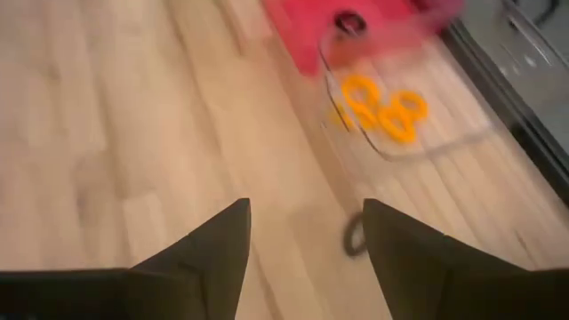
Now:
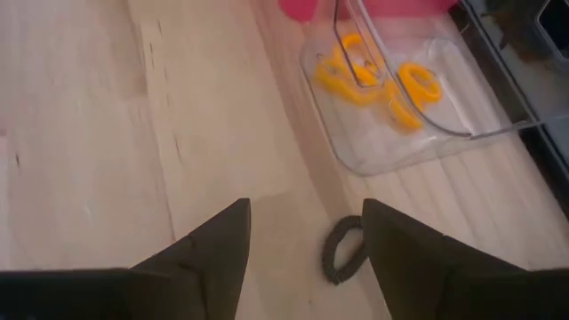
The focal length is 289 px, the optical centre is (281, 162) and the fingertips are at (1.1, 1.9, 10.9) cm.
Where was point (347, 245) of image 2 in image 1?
[360, 232]
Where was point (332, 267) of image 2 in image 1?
[351, 246]
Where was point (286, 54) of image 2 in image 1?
[305, 105]
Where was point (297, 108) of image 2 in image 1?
[316, 143]
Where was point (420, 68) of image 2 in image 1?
[409, 93]
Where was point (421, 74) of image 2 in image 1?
[410, 98]
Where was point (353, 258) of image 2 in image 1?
[365, 240]
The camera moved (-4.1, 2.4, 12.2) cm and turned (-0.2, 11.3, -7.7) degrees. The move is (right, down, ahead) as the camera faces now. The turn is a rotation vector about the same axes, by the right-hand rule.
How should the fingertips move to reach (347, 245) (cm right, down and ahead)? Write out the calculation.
In image 1: (360, 232)
Lens distortion: small
Corrected for the turn = (360, 232) rotated by (0.2, -11.3, 7.7) degrees = (292, 235)
Shift in x = 292 - 347 = -55 px
Pixels from centre = 292 - 281 = 11 px
Depth = (focal length · move right - pixels from centre · move ahead) / shift = (289 · (-4.1) - 11 · 12.2) / (-55) = (-1184.9 - 134.2) / (-55) = -1319.1 / (-55) = 24.0 cm
Right of the camera = (x - centre x) · depth / focal length = (347 - 281) · 24.0 / 289 = 5.5 cm
Down from the camera = (y - centre y) · depth / focal length = (245 - 162) · 24.0 / 289 = 6.9 cm
Offset = (right, down, depth) - fingertips = (5.5, 6.9, 24.0) - (1.1, 1.9, 10.9) = (4.4, 5.0, 13.1) cm
Would closing now pinch that exact spot? no
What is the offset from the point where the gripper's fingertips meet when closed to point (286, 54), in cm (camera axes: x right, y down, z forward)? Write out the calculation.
In image 1: (305, 105)
Lens distortion: small
Corrected for the turn = (305, 105) rotated by (0.2, -11.3, 7.7) degrees = (256, 104)
Shift in y = 104 - 54 = 50 px
Pixels from centre = 104 - 162 = -58 px
Depth = (focal length · move down - pixels from centre · move ahead) / shift = (289 · 2.4 - (-58) · 12.2) / 50 = (693.6 - (-707.6)) / 50 = 1401.2 / 50 = 28.0 cm
Right of the camera = (x - centre x) · depth / focal length = (286 - 281) · 28.0 / 289 = 0.5 cm
Down from the camera = (y - centre y) · depth / focal length = (54 - 162) · 28.0 / 289 = -10.5 cm
Offset = (right, down, depth) - fingertips = (0.5, -10.5, 28.0) - (1.1, 1.9, 10.9) = (-0.6, -12.4, 17.1) cm
Would closing now pinch that exact spot? no
